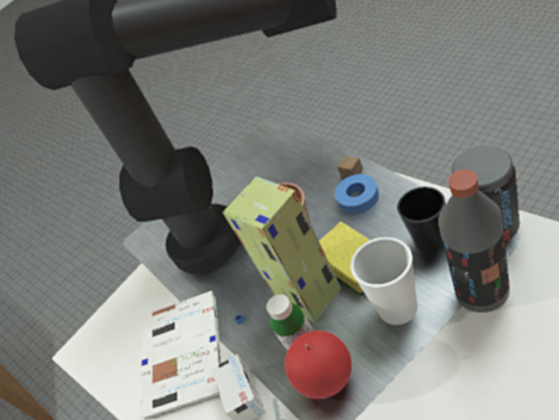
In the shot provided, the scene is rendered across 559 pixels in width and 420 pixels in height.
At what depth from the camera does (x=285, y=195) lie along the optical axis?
72.4cm

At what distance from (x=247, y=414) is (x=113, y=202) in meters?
2.00

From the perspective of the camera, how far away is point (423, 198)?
33.39 inches

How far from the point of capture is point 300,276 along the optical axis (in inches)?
30.87

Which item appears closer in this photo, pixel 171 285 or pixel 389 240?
pixel 389 240

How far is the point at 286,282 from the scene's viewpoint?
2.578 ft

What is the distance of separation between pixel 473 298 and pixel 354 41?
2.24 m

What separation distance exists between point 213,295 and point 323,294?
0.19 m

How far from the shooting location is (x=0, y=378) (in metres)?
1.83

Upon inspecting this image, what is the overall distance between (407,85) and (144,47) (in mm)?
1828

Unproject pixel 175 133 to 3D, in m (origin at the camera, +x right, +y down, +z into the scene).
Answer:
(-0.479, -0.353, 2.809)

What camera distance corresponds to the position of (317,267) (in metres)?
0.81

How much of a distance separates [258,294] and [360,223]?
19.3 centimetres

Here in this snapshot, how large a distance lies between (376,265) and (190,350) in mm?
301

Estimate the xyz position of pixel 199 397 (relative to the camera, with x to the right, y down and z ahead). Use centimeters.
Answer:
(-10.9, 25.6, 81.1)

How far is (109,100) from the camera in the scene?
30.90 inches

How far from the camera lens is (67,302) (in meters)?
2.29

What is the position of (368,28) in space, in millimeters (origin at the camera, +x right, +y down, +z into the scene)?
(415, -841, 2833)

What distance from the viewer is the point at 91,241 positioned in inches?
97.99
